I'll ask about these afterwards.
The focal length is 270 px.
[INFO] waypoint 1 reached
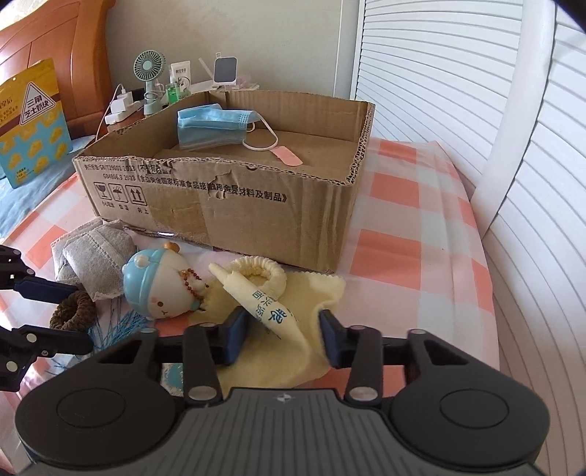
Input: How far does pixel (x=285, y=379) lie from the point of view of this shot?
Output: 11.9 centimeters
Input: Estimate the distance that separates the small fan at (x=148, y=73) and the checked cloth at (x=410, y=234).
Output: 84.2 centimeters
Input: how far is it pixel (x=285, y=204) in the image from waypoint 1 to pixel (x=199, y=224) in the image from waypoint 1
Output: 7.4 centimeters
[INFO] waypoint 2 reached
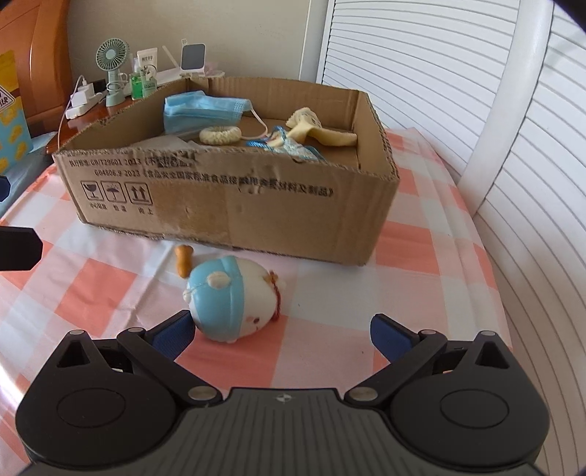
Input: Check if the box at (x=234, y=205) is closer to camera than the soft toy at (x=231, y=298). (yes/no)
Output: no
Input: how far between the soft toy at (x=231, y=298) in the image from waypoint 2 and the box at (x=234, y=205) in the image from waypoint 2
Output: 6.5 centimeters
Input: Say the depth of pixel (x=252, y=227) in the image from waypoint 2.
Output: 17.5 centimeters
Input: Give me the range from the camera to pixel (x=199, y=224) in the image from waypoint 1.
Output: 19.6 centimeters
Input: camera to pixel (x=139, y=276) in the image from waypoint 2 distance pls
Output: 17.5 centimeters
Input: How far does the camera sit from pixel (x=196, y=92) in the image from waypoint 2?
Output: 29.3 centimeters
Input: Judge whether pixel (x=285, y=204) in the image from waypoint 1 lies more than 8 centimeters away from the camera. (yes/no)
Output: yes
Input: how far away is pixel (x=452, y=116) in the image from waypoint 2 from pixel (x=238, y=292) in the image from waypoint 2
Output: 43.5 centimeters
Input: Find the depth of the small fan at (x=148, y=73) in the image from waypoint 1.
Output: 62.5 centimeters
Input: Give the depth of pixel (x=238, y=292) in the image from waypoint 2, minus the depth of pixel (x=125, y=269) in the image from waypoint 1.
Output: -2.6 centimeters
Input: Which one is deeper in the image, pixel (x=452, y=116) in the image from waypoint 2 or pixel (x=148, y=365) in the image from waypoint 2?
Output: pixel (x=452, y=116) in the image from waypoint 2
